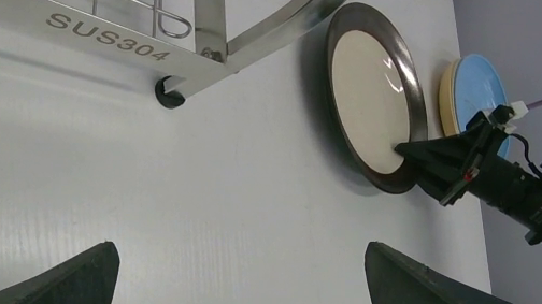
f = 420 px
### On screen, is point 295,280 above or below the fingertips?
Below

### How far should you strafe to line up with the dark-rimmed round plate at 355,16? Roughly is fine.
Right 13 centimeters

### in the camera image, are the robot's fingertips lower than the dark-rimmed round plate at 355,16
Yes

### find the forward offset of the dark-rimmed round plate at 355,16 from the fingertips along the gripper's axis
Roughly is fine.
Around 38 centimeters

